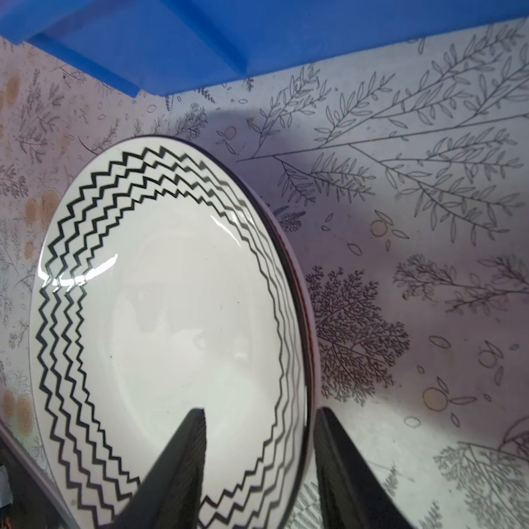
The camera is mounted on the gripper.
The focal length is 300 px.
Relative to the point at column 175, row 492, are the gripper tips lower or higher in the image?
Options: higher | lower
higher
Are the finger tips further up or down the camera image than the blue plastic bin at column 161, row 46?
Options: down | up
down
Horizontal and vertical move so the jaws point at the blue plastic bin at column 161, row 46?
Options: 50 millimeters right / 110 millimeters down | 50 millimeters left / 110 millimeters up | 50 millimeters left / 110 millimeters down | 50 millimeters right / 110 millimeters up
50 millimeters left / 110 millimeters up
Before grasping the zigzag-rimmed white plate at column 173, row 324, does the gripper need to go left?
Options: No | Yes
Yes
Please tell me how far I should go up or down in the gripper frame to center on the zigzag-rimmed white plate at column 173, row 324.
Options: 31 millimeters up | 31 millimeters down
31 millimeters down
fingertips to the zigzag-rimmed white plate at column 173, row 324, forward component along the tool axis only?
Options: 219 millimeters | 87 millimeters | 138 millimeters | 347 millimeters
87 millimeters
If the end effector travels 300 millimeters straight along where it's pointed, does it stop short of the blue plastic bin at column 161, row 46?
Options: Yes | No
No
